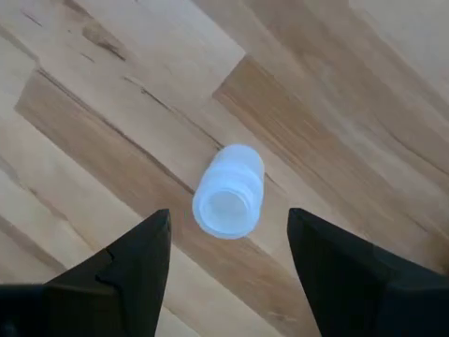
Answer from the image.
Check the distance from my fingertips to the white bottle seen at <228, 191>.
2.1 cm.
